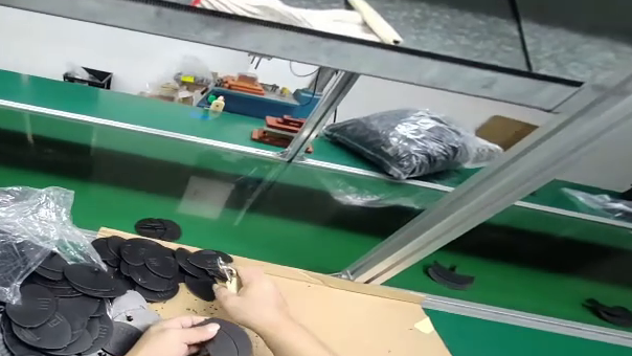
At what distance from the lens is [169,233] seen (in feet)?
1.805

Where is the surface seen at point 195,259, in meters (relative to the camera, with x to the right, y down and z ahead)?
(-0.160, 0.155, 0.488)

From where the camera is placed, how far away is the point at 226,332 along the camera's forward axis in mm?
329

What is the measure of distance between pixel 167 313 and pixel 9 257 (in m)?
0.230

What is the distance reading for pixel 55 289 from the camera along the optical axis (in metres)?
0.277

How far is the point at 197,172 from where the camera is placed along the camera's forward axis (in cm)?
168.9

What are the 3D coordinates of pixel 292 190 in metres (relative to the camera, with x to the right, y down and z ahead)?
(-0.114, 0.084, 2.223)

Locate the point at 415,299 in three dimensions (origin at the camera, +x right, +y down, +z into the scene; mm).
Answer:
(164, 267, 652)

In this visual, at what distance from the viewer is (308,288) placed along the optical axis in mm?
553

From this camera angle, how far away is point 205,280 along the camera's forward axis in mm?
468

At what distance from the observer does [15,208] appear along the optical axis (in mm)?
254

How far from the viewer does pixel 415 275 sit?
2.551 ft

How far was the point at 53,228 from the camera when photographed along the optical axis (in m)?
0.276
